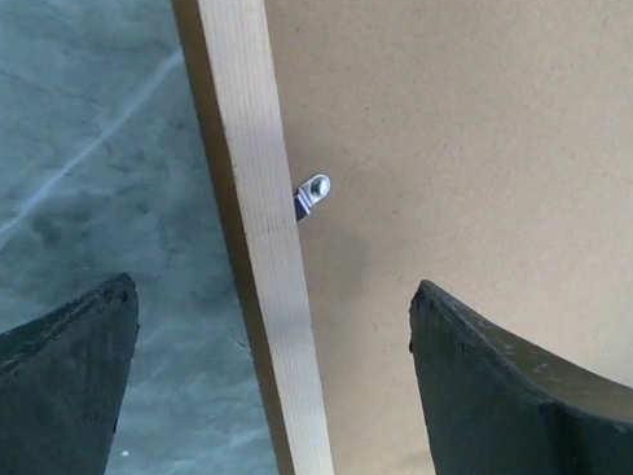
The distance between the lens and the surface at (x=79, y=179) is 5.4 inches.
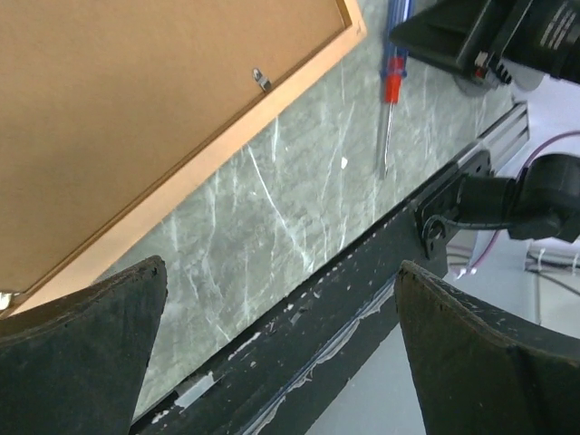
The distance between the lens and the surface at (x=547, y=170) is 15.8 inches.
